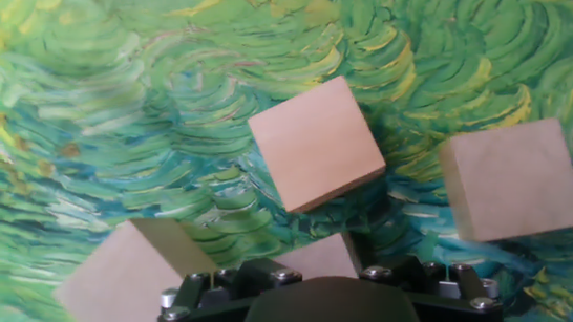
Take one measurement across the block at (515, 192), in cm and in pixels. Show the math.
Real size ≈ 5.6 cm
Opposite edges: (503, 128), (523, 235)
Apparent size = √((523 - 503)² + (235 - 128)²) = 109 px
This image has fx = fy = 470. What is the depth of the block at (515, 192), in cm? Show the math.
Depth = focal length · real size / apparent size = 470 · 5.6 / 109 = 24.1 cm
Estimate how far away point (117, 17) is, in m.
0.346
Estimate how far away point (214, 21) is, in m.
0.341
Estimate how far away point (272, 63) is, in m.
0.333
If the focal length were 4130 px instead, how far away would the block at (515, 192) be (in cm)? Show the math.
Depth = focal length · real size / apparent size = 4130 · 5.6 / 109 = 212.2 cm
